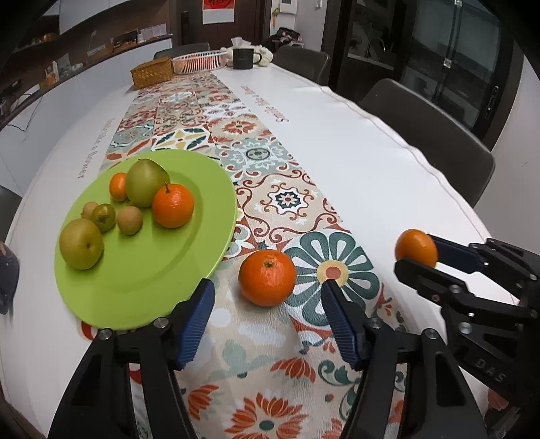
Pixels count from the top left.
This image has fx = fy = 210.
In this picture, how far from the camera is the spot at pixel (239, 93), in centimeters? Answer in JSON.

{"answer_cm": 43.5}

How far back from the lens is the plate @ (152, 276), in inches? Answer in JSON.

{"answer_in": 6.0}

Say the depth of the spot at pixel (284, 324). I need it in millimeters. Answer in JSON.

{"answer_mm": 144}

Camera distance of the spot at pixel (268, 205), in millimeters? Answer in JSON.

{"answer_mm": 212}

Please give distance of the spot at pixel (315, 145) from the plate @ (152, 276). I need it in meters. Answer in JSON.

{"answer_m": 0.277}

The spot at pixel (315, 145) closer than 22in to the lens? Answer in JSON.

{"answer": true}

